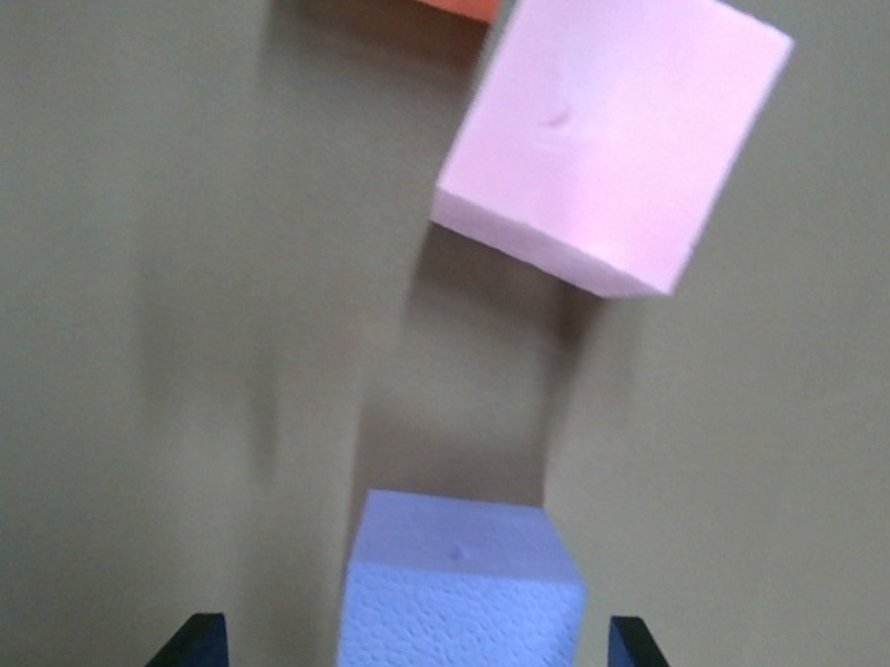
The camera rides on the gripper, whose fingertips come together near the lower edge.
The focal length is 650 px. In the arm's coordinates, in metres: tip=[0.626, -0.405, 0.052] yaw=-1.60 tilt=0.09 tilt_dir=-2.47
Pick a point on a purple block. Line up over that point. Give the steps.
Purple block: pixel (455, 661)
Where the gripper would land: (417, 652)
Error right in the picture ≈ 0.009 m
Error up in the picture ≈ -0.003 m
Picture right, in the arm's axes = (cos(yaw), sin(yaw)) = (cos(-1.60), sin(-1.60)) = (-0.029, -1.000)
Picture up, in the arm's axes = (-sin(yaw), cos(yaw)) = (1.000, -0.029)
Move = error right * picture right + error up * picture up = 0.009 * (-0.029, -1.000) + (-0.003) * (1.000, -0.029) = (-0.003, -0.009) m
Target = tip + move = (0.626, -0.405) + (-0.003, -0.009) = (0.623, -0.414) m
Distance to move = sqrt((-0.003)^2 + (-0.009)^2) = 0.009 m
Lined up already (within 0.02 m)? 0.009 < 0.02, so yes
